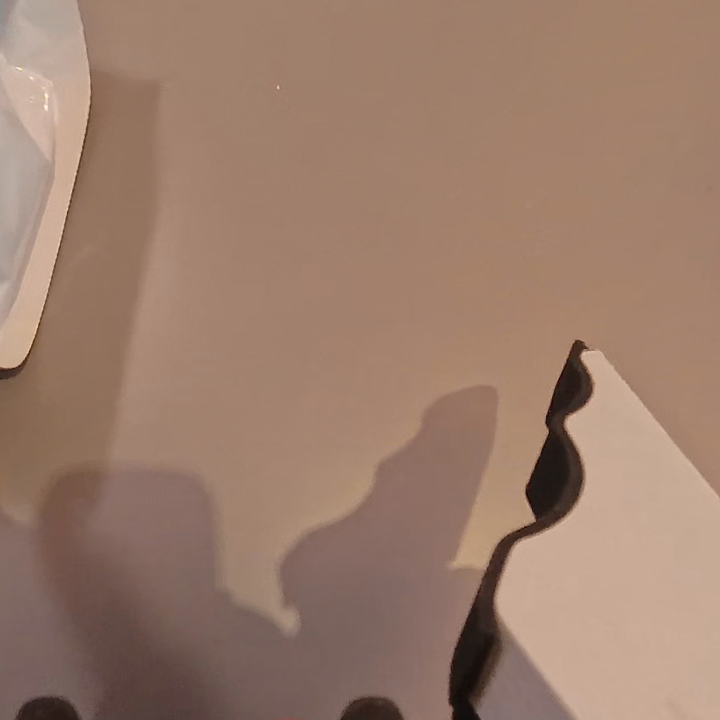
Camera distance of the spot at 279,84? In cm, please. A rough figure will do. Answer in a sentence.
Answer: From the lens, the spot at 279,84 is about 21 cm away.
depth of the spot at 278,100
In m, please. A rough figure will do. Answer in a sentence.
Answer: The estimated depth of the spot at 278,100 from the camera is 0.21 m.
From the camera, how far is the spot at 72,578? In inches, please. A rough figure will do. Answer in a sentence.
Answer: From where the picture was taken, the spot at 72,578 is about 6 in away.
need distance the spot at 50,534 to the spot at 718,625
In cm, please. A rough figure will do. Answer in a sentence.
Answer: The direct distance between the spot at 50,534 and the spot at 718,625 works out to 15 cm.
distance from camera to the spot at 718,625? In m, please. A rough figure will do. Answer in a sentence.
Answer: The distance between the lens and the spot at 718,625 is 0.08 m.
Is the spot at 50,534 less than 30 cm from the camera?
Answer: Yes.
